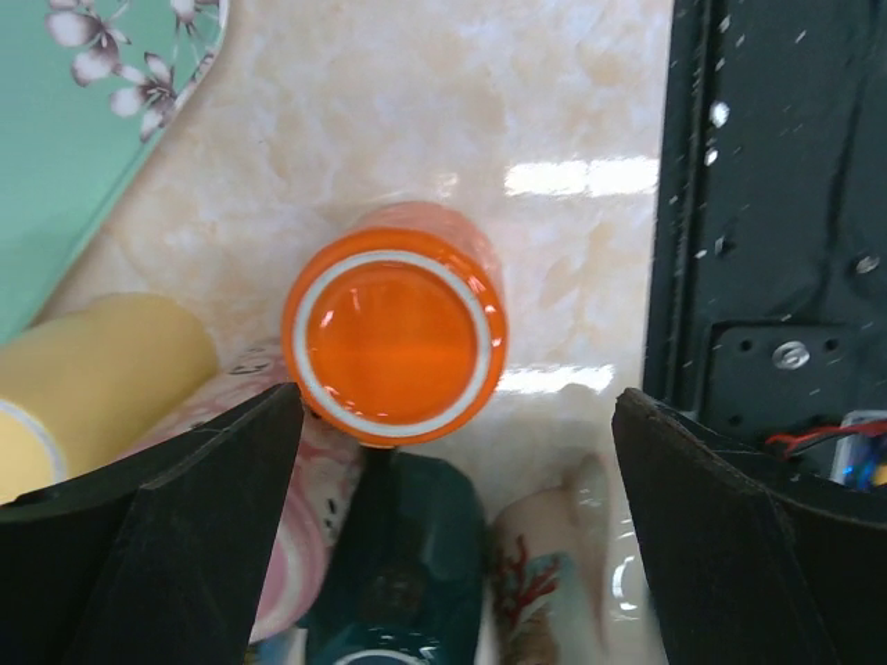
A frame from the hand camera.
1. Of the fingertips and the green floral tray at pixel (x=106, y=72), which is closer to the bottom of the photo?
the fingertips
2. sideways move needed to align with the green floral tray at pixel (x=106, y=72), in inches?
left 6.3 in
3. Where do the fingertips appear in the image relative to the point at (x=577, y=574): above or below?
above
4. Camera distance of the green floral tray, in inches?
9.6 in
